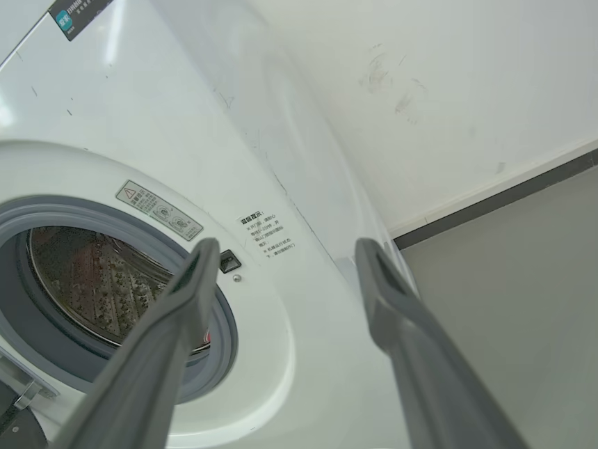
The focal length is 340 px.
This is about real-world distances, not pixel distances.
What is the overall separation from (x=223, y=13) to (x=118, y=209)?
242 millimetres

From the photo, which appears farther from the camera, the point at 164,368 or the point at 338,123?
the point at 338,123

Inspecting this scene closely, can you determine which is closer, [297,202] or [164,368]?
[164,368]

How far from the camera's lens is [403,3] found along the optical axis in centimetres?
74.2

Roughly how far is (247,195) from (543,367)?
0.59 m

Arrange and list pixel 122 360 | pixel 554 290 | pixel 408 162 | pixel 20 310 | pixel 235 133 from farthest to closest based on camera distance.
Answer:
pixel 408 162 > pixel 554 290 > pixel 20 310 > pixel 235 133 > pixel 122 360

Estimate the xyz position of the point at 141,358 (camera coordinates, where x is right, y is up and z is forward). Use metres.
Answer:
(-0.033, -0.028, 0.069)

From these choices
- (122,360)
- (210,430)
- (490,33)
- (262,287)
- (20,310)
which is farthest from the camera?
(490,33)

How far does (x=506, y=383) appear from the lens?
1.899ft

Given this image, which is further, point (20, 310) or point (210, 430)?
point (210, 430)

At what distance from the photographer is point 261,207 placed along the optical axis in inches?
11.65

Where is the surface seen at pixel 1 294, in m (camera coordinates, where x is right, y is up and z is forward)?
(-0.394, -0.093, 0.423)

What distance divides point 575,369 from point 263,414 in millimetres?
490

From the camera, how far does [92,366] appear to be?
20.24 inches

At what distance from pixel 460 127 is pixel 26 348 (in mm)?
969

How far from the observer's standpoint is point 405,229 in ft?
3.24

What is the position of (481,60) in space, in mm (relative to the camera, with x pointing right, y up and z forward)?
(408, 367, 779)

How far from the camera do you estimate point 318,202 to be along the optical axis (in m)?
0.38

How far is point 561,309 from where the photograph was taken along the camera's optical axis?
62.8 centimetres

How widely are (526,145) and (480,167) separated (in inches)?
4.41

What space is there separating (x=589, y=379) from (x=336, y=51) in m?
0.78

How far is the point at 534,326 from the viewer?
2.068 ft

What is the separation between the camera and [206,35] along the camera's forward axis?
288 millimetres
